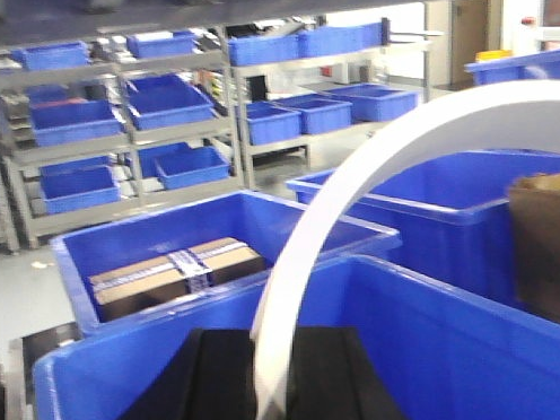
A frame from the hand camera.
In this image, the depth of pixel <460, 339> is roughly 451 millimetres.
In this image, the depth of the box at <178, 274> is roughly 873 millimetres.
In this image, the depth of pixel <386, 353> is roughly 550 millimetres.
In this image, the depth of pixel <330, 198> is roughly 124 millimetres.
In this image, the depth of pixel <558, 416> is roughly 377 millimetres.
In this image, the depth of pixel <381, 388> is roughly 94 millimetres.
